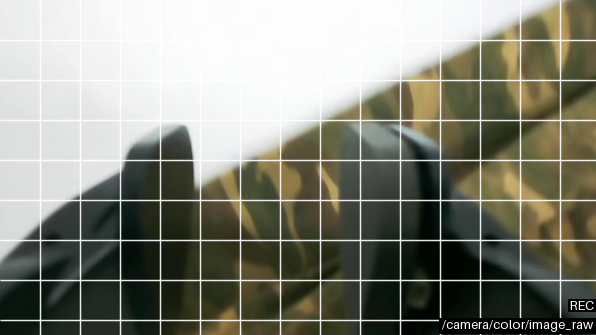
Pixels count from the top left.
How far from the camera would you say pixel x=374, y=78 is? Around 242 mm.
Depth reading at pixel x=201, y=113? Around 239 mm.
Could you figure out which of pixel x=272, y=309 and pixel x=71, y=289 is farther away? Pixel x=272, y=309.
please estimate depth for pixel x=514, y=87 Around 238 mm.
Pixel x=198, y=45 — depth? Around 241 mm.
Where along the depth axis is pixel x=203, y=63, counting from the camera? Around 240 mm.
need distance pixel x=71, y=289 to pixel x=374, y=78 Around 188 mm.
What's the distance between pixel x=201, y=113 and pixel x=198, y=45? Around 32 mm.
